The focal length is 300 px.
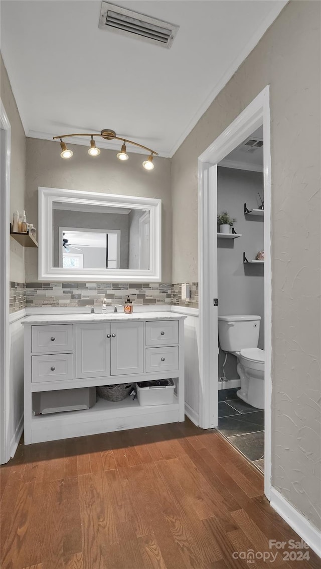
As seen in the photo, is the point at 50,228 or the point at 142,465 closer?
the point at 142,465

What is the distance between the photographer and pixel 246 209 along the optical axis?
3105 millimetres

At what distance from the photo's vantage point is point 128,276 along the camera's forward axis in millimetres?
2803

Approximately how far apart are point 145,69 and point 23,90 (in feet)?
2.86

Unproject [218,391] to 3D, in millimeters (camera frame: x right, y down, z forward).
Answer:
(601, 1101, 3049)

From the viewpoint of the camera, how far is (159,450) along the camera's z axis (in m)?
1.94

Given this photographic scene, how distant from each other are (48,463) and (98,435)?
1.36 ft

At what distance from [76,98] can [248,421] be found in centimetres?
276

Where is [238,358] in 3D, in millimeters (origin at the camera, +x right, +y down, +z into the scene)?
(730, 688, 2758)

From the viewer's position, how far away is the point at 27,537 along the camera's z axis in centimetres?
126

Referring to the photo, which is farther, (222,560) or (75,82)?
(75,82)

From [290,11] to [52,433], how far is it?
2.72m

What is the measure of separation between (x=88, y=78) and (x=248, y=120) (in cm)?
108

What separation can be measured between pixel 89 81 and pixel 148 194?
1.10 meters

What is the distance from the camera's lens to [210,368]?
2219 millimetres

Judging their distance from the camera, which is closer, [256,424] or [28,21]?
[28,21]

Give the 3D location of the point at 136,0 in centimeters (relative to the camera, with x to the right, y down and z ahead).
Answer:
(-12, -136, 142)

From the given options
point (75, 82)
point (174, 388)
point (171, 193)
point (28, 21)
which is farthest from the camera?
point (171, 193)

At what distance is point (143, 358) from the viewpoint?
89.0 inches

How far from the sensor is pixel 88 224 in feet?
8.89

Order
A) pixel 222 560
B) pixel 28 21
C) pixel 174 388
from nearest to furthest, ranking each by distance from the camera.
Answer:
pixel 222 560 → pixel 28 21 → pixel 174 388

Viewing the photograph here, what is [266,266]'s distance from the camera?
1474 mm

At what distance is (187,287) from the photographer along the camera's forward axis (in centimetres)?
245
